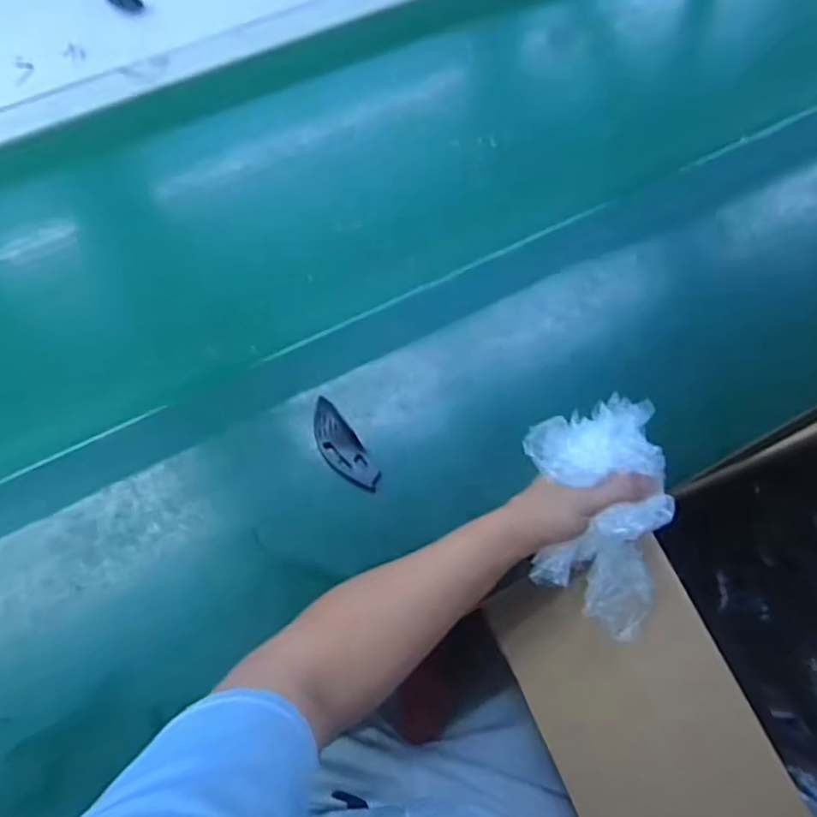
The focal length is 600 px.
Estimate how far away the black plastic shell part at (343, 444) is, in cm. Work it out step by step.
Endpoints: (316, 401), (374, 492)
True span ≈ 10.1 cm
Span in pixels = √((374 - 316)² + (492 - 401)²) = 108 px
Distance = focal length · true span / span in pixels = 600 · 10.1 / 108 = 56.1 cm
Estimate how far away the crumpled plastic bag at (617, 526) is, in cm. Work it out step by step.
Endpoints: (614, 394), (626, 642)
True span ≈ 19.8 cm
Span in pixels = √((626 - 614)² + (642 - 394)²) = 248 px
Distance = focal length · true span / span in pixels = 600 · 19.8 / 248 = 47.9 cm
